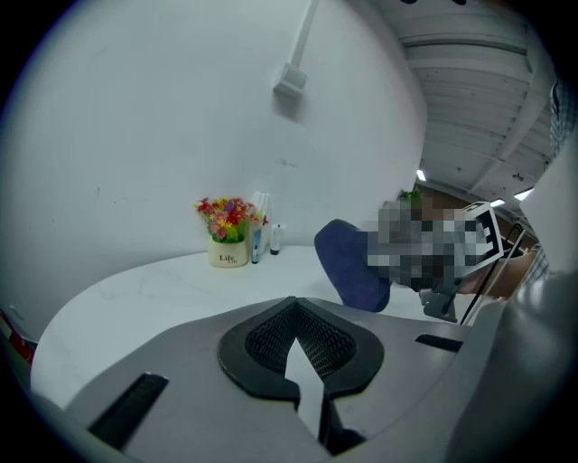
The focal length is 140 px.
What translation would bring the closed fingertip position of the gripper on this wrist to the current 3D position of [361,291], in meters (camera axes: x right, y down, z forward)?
(0.110, 0.047, 0.093)

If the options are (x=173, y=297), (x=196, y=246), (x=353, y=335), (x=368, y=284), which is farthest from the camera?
(x=196, y=246)

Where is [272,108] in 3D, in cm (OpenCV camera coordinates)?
(-5.8, -38.0, 33.1)

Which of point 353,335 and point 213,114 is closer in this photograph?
point 353,335

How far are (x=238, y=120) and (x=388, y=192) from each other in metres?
1.164

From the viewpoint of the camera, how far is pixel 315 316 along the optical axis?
8.0 cm

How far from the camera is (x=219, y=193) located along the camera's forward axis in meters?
0.371

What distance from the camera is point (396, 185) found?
102.7 centimetres

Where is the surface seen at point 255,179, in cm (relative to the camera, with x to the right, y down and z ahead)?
(-11.5, -16.7, 41.2)

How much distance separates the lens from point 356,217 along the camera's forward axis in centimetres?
82.2

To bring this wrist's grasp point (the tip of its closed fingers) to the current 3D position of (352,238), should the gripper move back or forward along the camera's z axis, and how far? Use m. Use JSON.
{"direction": "forward", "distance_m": 0.107}

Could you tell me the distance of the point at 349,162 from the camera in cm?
59.6

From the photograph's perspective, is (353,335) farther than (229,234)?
No

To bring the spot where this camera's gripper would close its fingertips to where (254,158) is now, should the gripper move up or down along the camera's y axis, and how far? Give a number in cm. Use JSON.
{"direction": "up", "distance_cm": 27.7}

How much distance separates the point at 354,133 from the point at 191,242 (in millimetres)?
810

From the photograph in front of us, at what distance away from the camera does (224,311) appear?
10.02 inches

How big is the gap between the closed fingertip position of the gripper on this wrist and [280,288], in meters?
0.269

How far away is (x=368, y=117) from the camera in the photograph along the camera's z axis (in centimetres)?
52.6

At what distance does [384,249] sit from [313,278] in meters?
0.277

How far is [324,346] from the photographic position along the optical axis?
0.070 metres

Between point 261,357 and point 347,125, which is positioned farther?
point 347,125

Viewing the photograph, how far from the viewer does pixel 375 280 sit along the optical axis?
191 millimetres

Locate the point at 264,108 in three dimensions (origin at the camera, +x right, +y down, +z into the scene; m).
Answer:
(-0.081, -0.370, 0.321)

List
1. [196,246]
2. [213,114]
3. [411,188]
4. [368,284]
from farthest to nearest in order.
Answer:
1. [411,188]
2. [196,246]
3. [213,114]
4. [368,284]

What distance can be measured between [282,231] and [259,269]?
0.491 feet

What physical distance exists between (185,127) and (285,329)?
0.462 m

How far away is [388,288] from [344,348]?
18.2 cm
